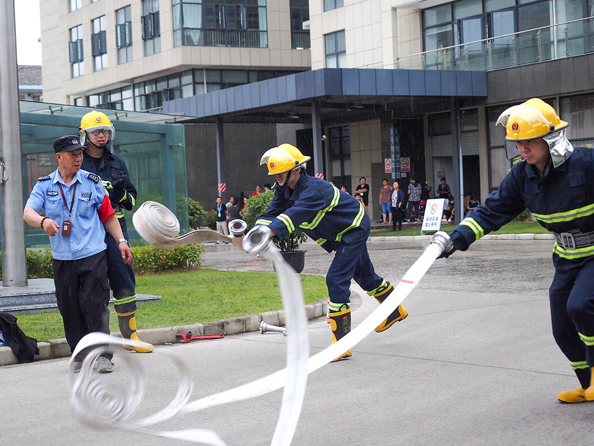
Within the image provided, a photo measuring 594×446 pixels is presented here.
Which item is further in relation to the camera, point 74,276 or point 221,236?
point 74,276

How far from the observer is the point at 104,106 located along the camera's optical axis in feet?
155

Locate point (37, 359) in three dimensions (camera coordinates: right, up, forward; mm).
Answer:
(-2414, -1264, 7436)

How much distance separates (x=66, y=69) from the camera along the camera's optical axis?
49.1m

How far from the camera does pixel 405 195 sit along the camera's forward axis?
1315 inches

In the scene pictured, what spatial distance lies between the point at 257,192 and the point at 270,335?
18.1m

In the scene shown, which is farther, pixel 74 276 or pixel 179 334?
pixel 179 334

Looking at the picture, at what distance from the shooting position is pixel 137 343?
4.43m

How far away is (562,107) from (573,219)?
24.1 metres

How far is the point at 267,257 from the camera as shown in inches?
177

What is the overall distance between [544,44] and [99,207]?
73.6 ft

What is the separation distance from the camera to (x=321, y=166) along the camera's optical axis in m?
28.4

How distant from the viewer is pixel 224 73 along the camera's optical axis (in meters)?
41.8

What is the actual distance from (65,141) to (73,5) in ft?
149

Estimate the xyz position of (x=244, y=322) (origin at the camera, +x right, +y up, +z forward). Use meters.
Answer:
(-0.57, -1.09, 8.69)

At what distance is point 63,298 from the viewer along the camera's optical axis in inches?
248

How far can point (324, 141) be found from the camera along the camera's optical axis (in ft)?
123

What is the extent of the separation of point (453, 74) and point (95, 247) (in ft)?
75.3

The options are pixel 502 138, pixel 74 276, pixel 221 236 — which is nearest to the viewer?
pixel 221 236

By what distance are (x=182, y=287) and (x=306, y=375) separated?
29.7ft

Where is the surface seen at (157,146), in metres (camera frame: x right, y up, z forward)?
(-3.03, 1.66, 17.28)

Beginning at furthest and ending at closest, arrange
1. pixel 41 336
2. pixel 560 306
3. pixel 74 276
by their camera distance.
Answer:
pixel 41 336
pixel 74 276
pixel 560 306

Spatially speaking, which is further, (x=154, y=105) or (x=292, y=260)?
(x=154, y=105)
